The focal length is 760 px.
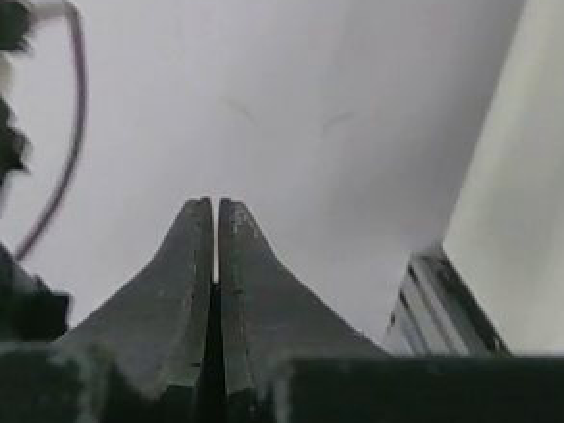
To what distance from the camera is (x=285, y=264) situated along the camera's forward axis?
743 millimetres

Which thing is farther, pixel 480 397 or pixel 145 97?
pixel 145 97

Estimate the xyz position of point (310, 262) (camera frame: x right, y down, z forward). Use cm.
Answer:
(2.6, 4.7, 74.4)

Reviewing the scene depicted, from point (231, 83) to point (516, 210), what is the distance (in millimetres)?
261

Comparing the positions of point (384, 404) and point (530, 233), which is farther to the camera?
point (530, 233)

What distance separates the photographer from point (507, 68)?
26.88 inches

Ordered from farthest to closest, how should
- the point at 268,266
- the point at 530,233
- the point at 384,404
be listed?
the point at 530,233 → the point at 268,266 → the point at 384,404

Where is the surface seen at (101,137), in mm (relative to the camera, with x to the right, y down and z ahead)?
(-167, -68, 686)

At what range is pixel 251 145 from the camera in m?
0.696

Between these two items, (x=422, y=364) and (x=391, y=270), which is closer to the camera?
(x=422, y=364)

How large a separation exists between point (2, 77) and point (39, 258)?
46.4 cm

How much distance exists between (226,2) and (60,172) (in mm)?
219

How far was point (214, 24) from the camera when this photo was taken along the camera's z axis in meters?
0.652

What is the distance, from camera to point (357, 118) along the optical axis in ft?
2.267

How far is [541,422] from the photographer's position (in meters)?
0.036

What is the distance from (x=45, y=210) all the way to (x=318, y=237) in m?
0.260

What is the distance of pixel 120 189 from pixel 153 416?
675 mm

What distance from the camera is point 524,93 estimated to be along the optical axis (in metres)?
0.646

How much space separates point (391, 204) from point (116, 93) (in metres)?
0.275

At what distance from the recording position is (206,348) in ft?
0.267

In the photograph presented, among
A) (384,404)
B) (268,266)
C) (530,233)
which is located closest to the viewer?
(384,404)

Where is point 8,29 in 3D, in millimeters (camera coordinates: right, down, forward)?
(-107, -71, 284)

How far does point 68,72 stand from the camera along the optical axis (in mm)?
660
